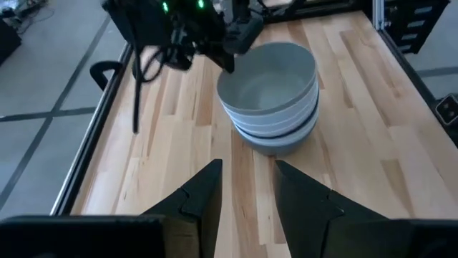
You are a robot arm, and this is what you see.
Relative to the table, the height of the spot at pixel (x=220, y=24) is two hundred thirty-two millimetres.
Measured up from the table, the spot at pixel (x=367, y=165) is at zero millimetres.
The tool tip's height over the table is three hundred three millimetres.
